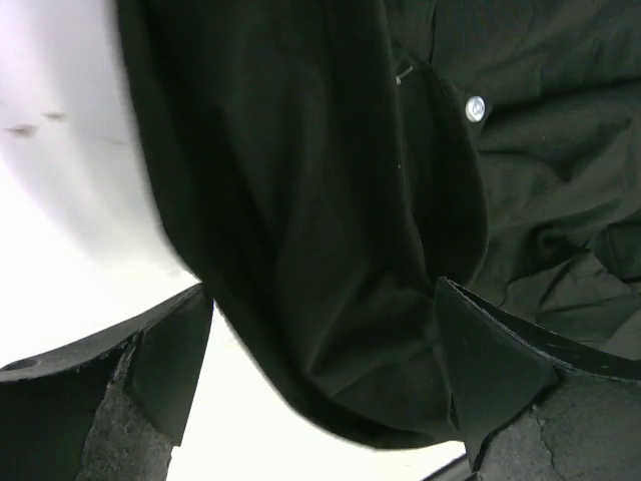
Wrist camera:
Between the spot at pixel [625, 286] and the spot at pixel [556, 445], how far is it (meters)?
Approximately 0.284m.
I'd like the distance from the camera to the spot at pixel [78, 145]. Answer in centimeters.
Close to 16.6cm.
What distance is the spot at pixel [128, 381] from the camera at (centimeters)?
Around 8.6cm.
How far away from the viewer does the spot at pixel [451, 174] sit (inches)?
It's roughly 8.3in from the lens.
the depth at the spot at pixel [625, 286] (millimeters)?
It's roughly 289mm from the lens.
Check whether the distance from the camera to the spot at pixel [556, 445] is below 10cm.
Yes
